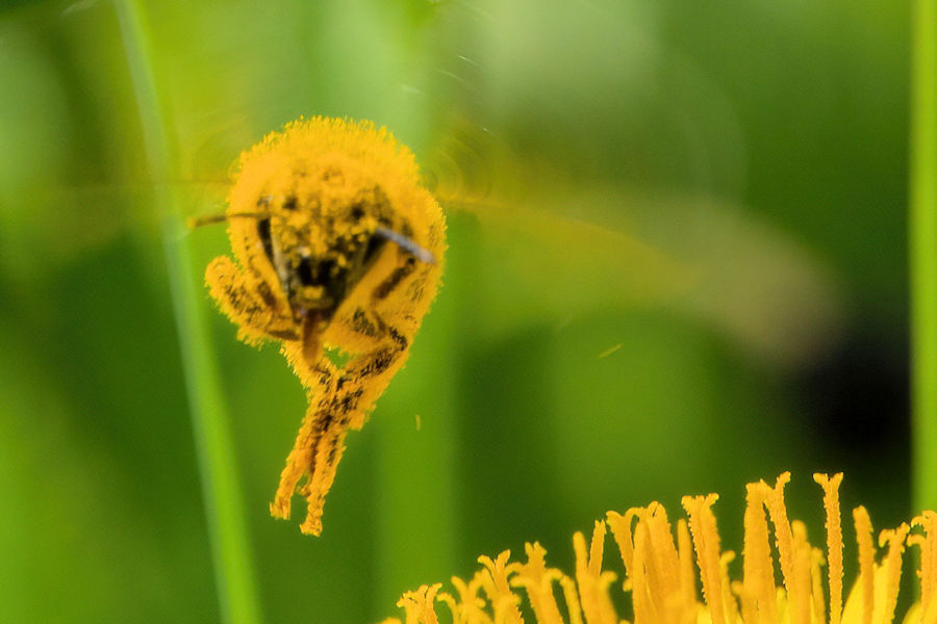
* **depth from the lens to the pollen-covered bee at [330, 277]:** 4cm
